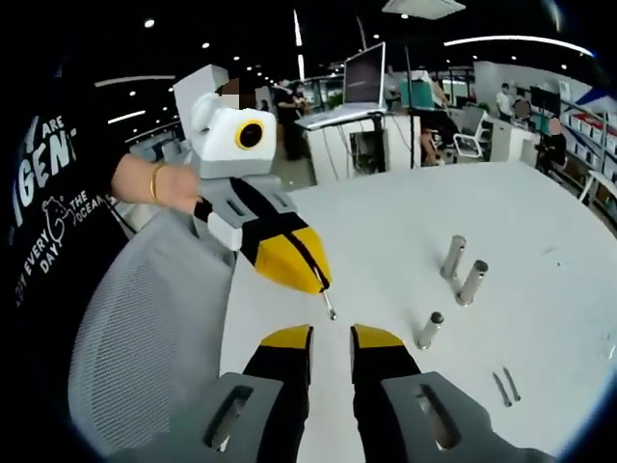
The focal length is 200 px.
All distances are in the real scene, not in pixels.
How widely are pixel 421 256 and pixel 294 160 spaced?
11.226 ft

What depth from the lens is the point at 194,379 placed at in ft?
0.651

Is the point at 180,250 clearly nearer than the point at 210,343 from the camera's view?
No

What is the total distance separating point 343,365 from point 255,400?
168 millimetres

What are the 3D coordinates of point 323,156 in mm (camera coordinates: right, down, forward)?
(23, -787, 1953)

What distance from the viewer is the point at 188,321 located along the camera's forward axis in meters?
0.245

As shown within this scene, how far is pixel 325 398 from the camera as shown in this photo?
0.517 ft

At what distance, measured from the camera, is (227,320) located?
9.96 inches

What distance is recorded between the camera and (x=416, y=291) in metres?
0.241

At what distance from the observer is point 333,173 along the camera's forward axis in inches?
80.50

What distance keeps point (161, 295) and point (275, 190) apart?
23.3 centimetres

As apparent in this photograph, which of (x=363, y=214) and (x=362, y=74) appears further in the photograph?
(x=362, y=74)

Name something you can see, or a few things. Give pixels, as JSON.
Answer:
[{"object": "thin cotter pin", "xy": [330, 308]}]

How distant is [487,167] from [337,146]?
60.72 inches

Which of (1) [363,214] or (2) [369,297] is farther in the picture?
(1) [363,214]

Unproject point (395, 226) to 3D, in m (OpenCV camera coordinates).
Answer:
(0.136, -0.016, 0.357)

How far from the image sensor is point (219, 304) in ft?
0.943

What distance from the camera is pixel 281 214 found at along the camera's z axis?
0.520ft
